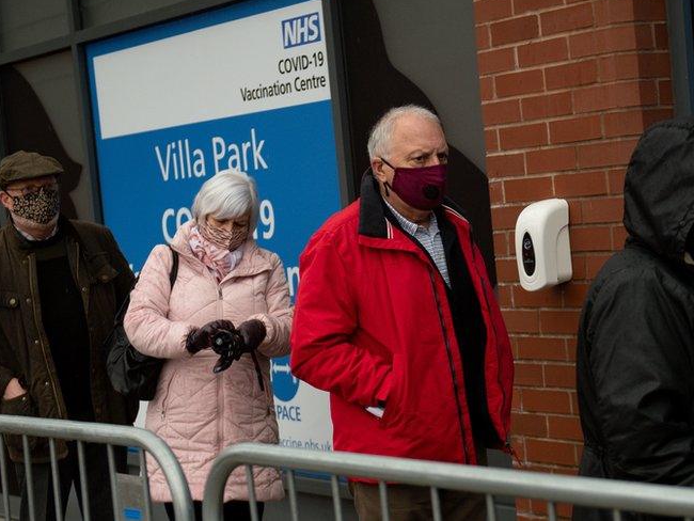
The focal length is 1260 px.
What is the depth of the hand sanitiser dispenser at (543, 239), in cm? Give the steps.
Edges: (541, 200), (545, 288)
True span: about 31.6 cm
Apparent span = sqrt((545 - 541)^2 + (288 - 200)^2) = 88 px
Distance from the camera = focal length * true span / apparent span = 1260 * 31.6 / 88 = 452.5 cm
